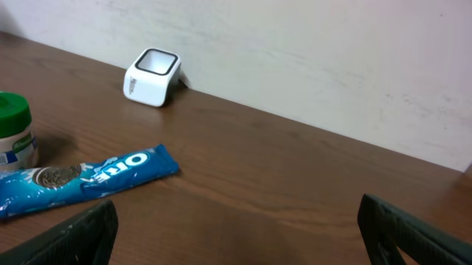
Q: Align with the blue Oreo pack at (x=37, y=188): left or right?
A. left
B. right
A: A. left
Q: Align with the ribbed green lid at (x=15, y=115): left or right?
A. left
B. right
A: A. left
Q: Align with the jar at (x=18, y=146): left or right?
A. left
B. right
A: A. left
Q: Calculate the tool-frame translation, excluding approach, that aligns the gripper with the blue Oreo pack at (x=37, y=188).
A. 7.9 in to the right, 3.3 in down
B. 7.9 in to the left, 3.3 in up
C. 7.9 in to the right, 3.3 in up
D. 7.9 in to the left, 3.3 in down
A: D. 7.9 in to the left, 3.3 in down
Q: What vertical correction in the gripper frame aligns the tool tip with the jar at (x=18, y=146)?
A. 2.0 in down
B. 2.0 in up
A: A. 2.0 in down
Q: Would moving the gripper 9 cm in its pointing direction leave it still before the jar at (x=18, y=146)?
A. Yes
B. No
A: A. Yes
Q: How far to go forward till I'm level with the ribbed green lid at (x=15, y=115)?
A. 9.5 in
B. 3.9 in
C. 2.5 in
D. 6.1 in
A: D. 6.1 in
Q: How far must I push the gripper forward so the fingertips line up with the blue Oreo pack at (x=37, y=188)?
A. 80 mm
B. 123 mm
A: B. 123 mm
